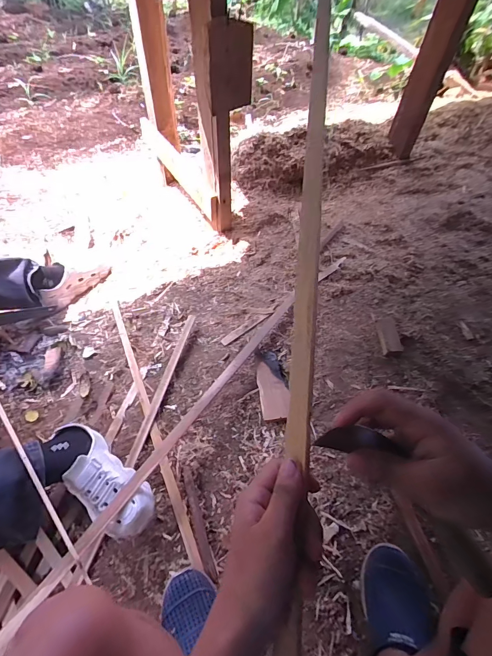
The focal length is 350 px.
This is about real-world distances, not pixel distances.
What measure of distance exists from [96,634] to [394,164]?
1.649m

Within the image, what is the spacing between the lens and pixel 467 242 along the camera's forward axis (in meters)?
1.193

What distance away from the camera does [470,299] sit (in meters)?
1.051

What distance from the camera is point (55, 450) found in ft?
2.242

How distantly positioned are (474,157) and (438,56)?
48.1cm

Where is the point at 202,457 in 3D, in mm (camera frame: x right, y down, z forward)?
(-97, 288, 782)

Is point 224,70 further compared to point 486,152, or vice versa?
point 486,152

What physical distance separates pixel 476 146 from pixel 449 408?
1201mm

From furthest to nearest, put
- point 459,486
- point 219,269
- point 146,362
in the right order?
point 219,269
point 146,362
point 459,486

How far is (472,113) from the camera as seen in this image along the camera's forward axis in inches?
62.22

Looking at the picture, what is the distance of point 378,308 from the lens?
1059mm

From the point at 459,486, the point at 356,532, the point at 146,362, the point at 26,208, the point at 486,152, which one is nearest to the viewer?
the point at 459,486

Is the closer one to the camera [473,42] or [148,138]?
[148,138]

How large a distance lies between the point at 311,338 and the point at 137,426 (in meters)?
0.640

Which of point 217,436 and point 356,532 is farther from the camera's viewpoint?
point 217,436

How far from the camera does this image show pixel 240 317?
40.12 inches

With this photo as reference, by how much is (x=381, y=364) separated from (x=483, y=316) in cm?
37.2

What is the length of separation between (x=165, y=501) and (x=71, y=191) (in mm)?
1870

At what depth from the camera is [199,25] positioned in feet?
2.547

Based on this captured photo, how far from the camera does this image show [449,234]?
120.8 centimetres

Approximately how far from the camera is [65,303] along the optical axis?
1086mm

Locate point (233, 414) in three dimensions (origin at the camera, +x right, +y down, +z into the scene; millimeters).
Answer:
(-30, 209, 848)

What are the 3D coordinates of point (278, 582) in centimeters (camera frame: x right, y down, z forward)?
(2.2, 17.7, 24.5)
